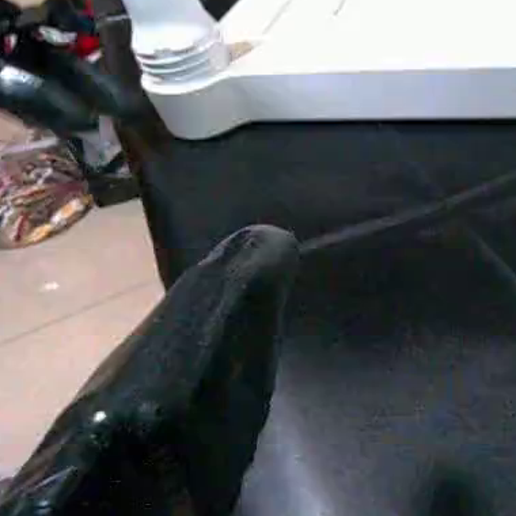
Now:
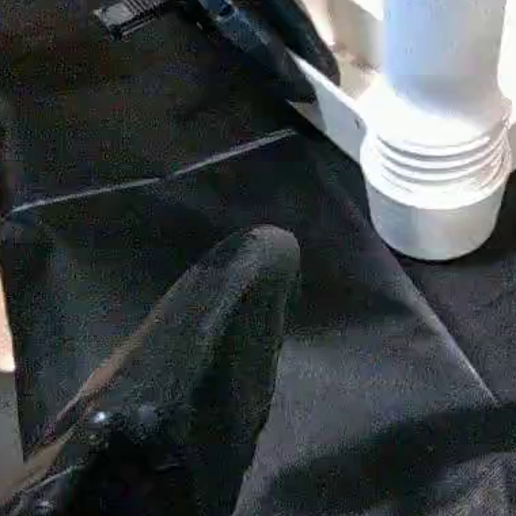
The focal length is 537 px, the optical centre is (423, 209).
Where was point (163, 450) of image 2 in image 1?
on the gripper
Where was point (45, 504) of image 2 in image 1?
on the gripper
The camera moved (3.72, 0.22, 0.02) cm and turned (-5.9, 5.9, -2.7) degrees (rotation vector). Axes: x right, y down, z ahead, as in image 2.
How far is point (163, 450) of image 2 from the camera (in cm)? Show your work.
Match in image 1: it moves with the camera, so can't triangulate
Depth by eye ≈ 6.2 cm
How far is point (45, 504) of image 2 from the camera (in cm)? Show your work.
Match in image 1: it moves with the camera, so can't triangulate
Depth by eye ≈ 5.0 cm
